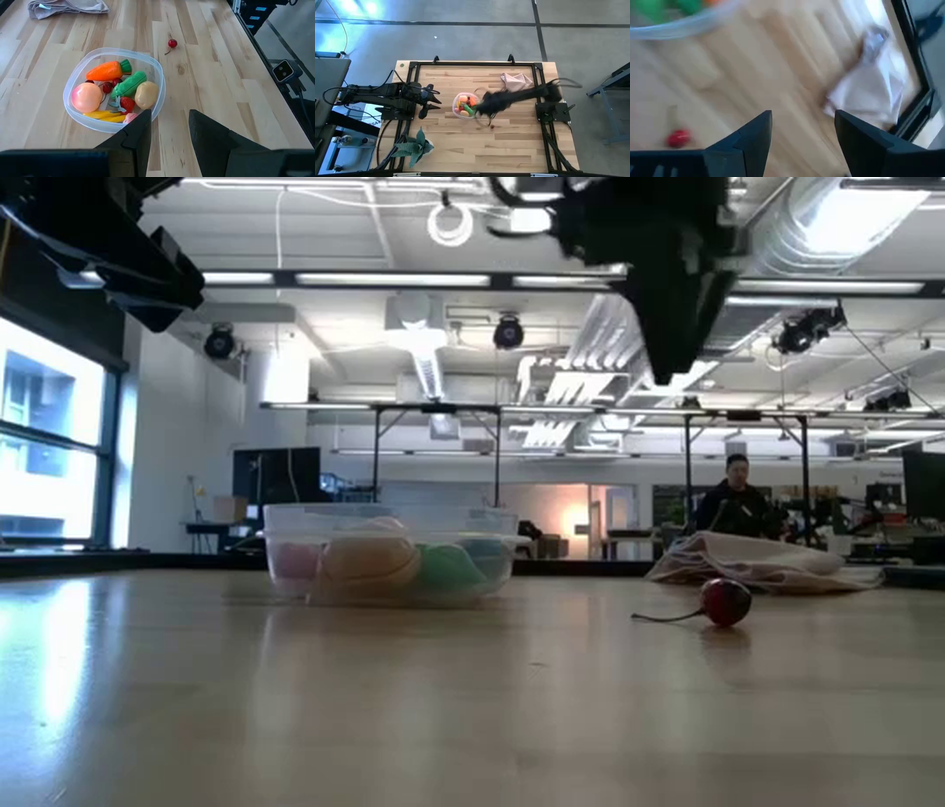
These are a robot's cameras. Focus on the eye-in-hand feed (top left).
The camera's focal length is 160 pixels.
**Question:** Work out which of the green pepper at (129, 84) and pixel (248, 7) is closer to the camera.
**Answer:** The green pepper at (129, 84) is closer.

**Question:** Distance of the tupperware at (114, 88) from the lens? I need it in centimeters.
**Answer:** 31.4 centimeters or so.

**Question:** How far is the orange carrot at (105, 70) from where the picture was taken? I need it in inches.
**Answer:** 12.5 inches from the camera.

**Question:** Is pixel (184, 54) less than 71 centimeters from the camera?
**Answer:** Yes

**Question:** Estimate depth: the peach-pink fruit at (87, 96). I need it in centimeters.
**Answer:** Estimated at 27.8 centimeters.

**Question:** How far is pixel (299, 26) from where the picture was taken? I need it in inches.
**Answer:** Looks like 83.7 inches.

